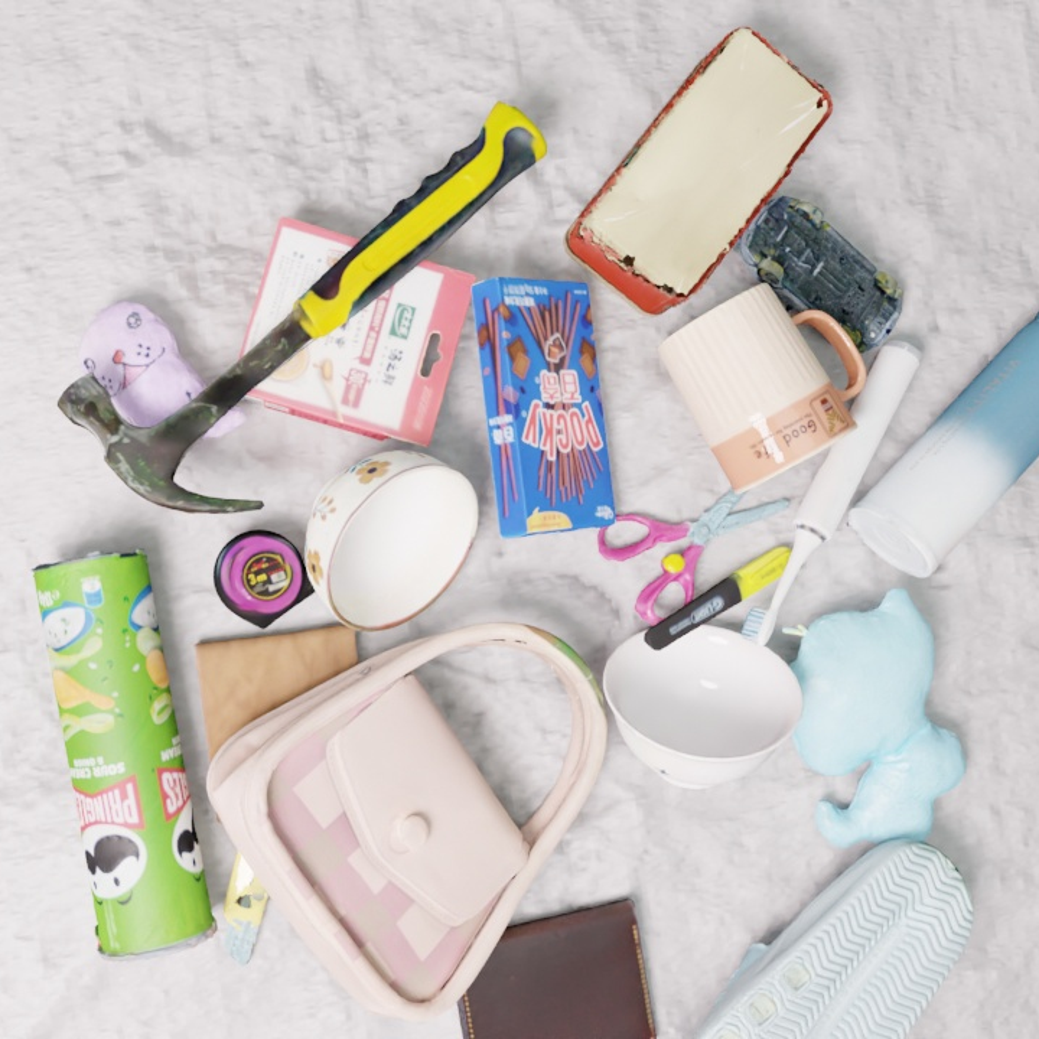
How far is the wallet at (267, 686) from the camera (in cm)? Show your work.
Edges: (199, 681), (358, 661)
Actual size ≈ 10.0 cm
Size in the image = sqrt((358 - 199)^2 + (681 - 661)^2) = 160 px
Focal length ≈ 1320 px
Depth = focal length * actual size / size in the image = 1320 * 10.0 / 160 = 82.5 cm
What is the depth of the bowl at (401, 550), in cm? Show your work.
Edges: (391, 448), (391, 628)
Actual size ≈ 10.8 cm
Size in the image = 628 - 448 = 180 px
Depth = focal length * actual size / size in the image = 1320 * 10.8 / 180 = 79.2 cm
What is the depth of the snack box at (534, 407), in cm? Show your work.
Edges: (526, 278), (556, 533)
Actual size ≈ 15.9 cm
Size in the image = sqrt((556 - 526)^2 + (533 - 278)^2) = 257 px
Depth = focal length * actual size / size in the image = 1320 * 15.9 / 257 = 81.7 cm
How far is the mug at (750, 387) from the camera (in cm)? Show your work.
Edges: (694, 420), (848, 335)
Actual size ≈ 11.0 cm
Size in the image = sqrt((848 - 694)^2 + (420 - 335)^2) = 176 px
Depth = focal length * actual size / size in the image = 1320 * 11.0 / 176 = 82.5 cm
